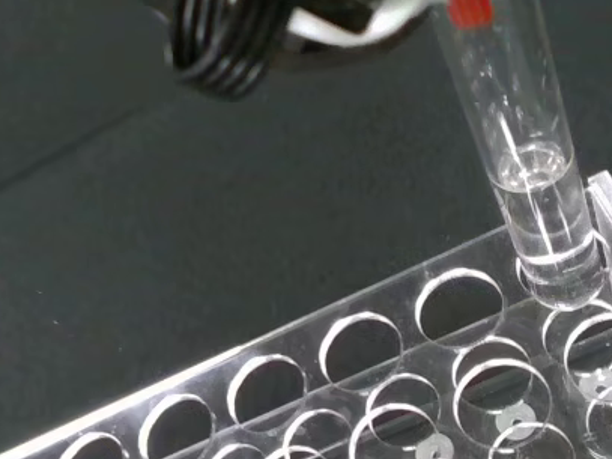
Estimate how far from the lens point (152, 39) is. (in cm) 42.1 cm.
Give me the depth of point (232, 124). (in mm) 370 mm.
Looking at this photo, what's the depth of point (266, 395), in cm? 29.1 cm.
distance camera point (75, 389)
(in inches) 12.8 in.
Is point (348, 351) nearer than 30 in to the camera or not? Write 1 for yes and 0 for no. 1
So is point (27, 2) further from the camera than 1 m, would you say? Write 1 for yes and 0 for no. 0
